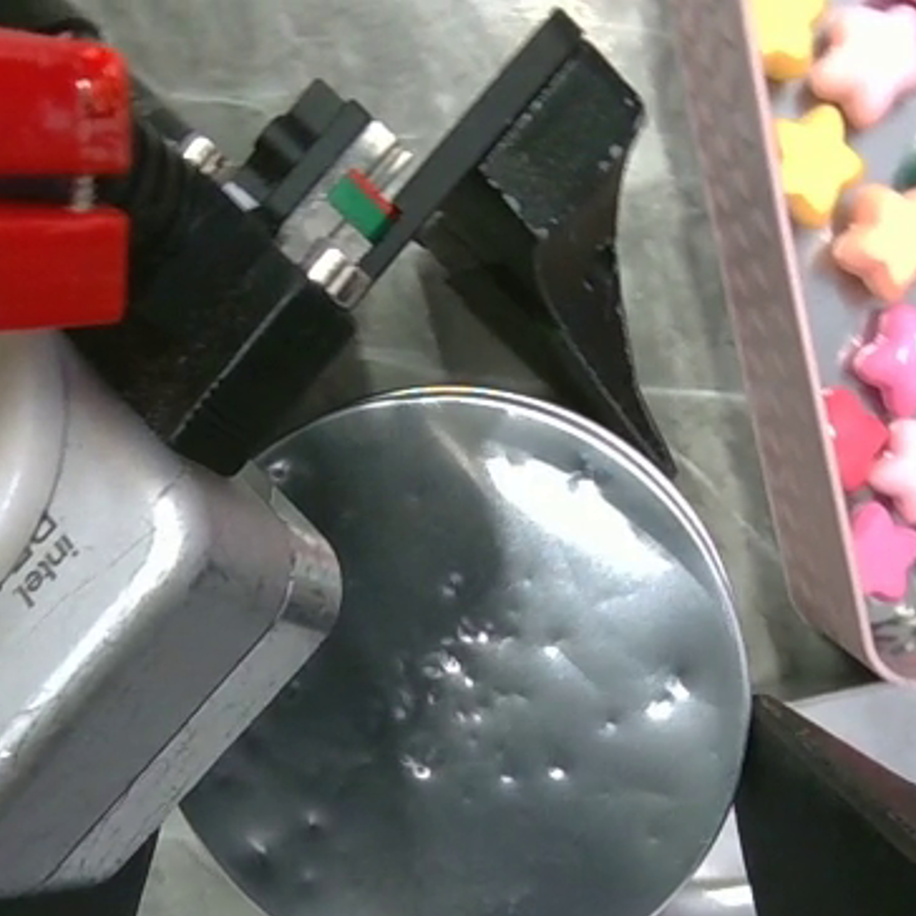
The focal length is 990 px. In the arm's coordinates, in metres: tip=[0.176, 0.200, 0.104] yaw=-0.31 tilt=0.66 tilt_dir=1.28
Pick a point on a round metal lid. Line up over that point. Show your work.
Round metal lid: at (491, 776)
Where the gripper would land: (444, 719)
Offset right in the image ~ 0.007 m
Offset up in the image ~ -0.003 m
Image right, in the arm's axes = (cos(yaw), sin(yaw)) = (cos(-0.31), sin(-0.31)) = (0.952, -0.305)
Image up, in the arm's axes = (-sin(yaw), cos(yaw)) = (0.305, 0.952)
Move = offset right * image right + offset up * image up = 0.007 * (0.952, -0.305) + (-0.003) * (0.305, 0.952) = (0.006, -0.005) m
Target = tip + move = (0.176, 0.200) + (0.006, -0.005) = (0.182, 0.195) m
Length of the move = sqrt(0.006**2 + (-0.005)**2) = 0.008 m
Lined up before moving (within 0.02 m)? 0.008 < 0.02, so yes
